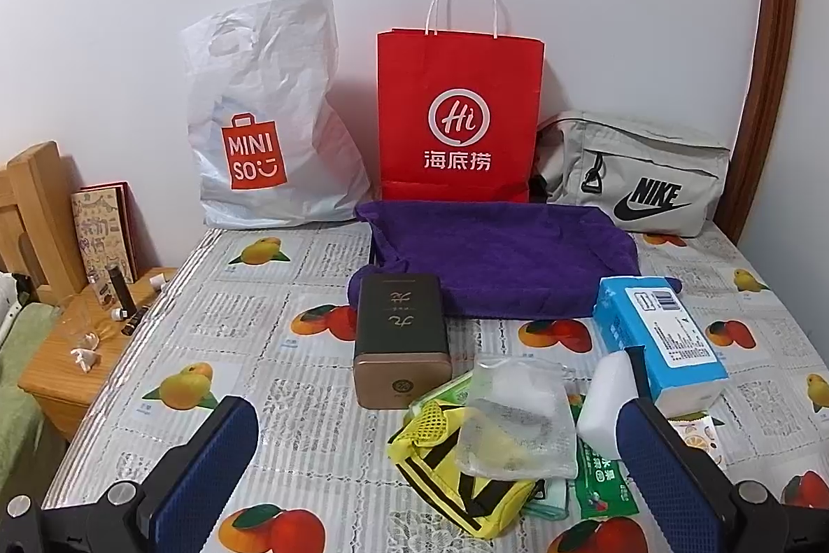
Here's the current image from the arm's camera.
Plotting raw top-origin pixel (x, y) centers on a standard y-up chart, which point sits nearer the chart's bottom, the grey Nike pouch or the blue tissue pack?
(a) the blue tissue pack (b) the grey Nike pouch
b
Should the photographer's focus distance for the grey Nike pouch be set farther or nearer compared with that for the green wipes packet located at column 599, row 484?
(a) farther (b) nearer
a
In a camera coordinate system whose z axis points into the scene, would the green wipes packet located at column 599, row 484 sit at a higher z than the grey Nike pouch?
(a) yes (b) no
b
